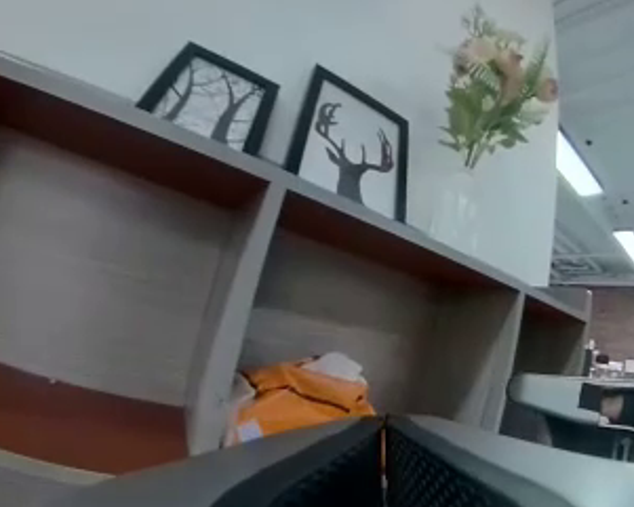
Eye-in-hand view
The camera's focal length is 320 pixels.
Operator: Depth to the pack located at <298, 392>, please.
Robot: 26.4 centimetres
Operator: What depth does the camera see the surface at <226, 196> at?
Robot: 28.4 centimetres
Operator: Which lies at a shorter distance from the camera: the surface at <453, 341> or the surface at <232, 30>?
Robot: the surface at <232, 30>
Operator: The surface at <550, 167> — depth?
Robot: 62.5 centimetres
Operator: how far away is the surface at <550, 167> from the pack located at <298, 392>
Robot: 76.1 centimetres
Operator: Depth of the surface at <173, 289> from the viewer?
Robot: 30.9 centimetres
